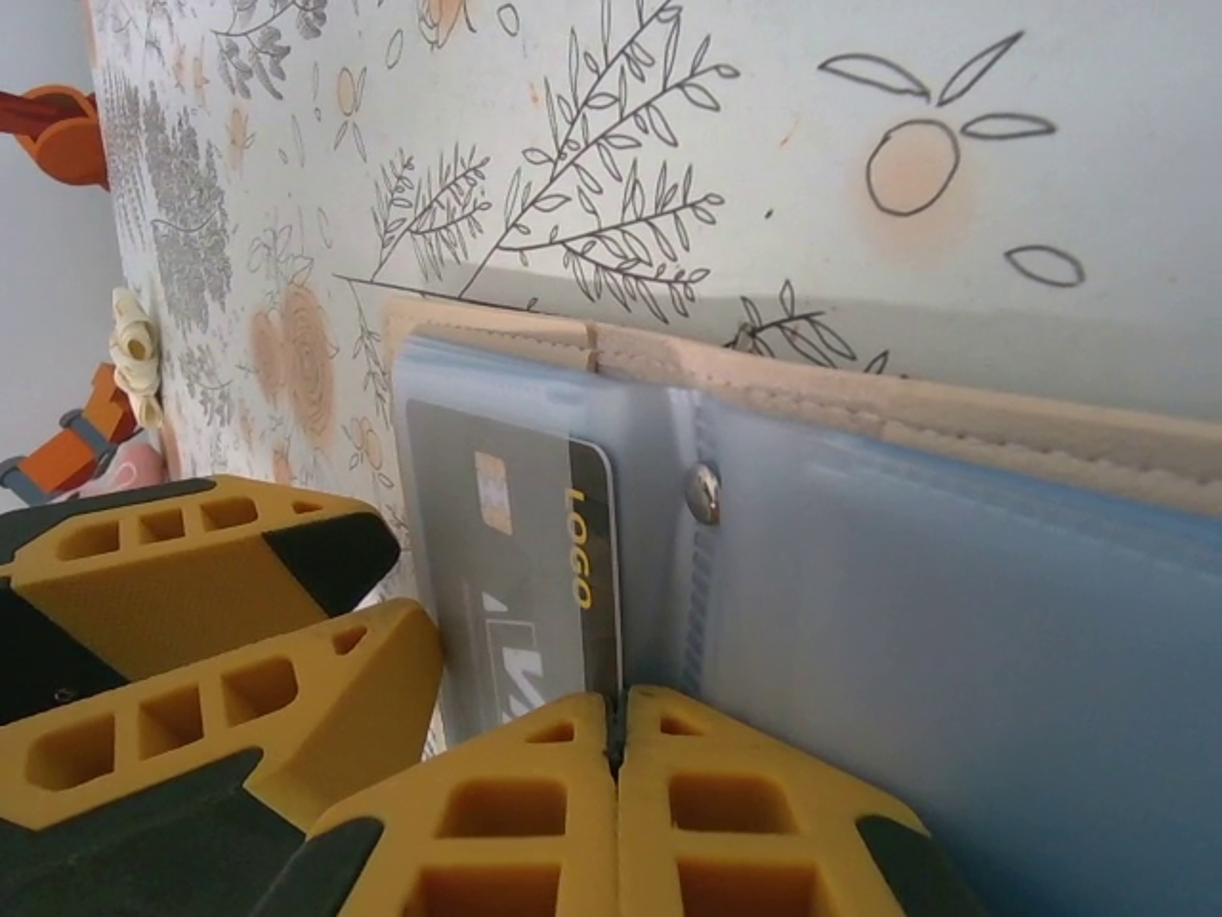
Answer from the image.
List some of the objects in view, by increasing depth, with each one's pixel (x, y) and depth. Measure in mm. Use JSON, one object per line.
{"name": "beige card holder wallet", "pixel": [999, 614], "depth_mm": 62}
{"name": "grey bank card", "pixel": [516, 533], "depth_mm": 102}
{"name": "orange toy", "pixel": [71, 151], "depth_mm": 506}
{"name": "orange toy", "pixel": [88, 436], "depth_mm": 558}

